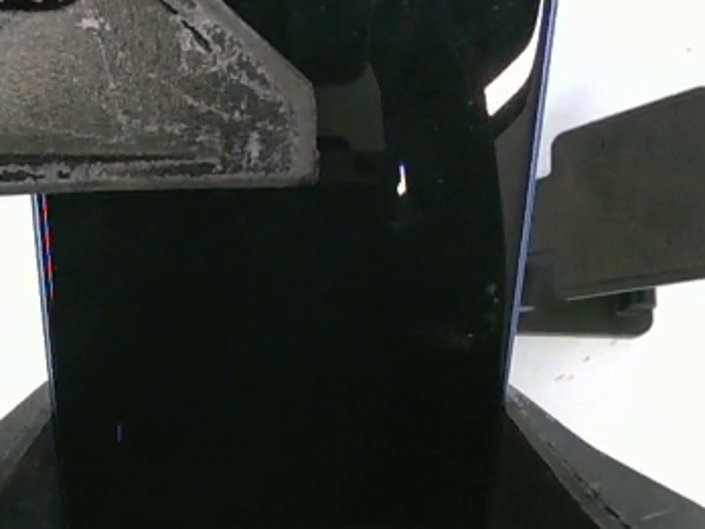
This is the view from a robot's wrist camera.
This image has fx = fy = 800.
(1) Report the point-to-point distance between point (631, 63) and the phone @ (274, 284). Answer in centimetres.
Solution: 35.8
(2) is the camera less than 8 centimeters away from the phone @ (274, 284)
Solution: no
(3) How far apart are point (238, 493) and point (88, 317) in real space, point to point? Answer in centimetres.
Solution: 3.7
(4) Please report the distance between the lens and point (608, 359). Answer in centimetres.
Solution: 38.3
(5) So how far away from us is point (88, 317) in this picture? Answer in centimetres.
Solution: 11.4
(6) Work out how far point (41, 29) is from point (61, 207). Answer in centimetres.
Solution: 2.6
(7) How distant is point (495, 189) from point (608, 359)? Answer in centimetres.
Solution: 29.0
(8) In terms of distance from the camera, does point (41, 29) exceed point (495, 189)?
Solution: no
